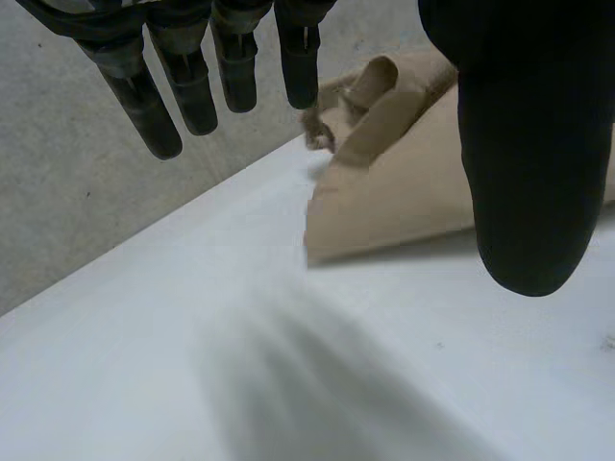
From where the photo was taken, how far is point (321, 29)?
0.777 metres

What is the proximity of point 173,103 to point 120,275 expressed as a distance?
1.046 ft

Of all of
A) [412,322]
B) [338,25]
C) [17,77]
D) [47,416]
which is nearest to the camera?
[412,322]

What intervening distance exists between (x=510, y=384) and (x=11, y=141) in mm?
702

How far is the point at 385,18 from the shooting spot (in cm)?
85.1

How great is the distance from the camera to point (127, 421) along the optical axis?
0.263m

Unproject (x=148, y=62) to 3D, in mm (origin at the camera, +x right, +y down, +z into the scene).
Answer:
(-269, -288, 631)

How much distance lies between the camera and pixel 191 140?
0.695 metres

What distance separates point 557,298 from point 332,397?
138mm

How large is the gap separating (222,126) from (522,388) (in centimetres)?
66.8

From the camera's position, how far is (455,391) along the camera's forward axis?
0.186 m

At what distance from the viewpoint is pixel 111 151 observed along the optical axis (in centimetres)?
63.5

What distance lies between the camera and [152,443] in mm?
237

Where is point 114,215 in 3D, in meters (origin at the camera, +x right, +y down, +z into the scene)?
(-0.340, -0.032, 0.658)

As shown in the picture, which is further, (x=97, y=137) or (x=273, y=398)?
(x=97, y=137)

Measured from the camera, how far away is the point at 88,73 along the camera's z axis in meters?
0.596
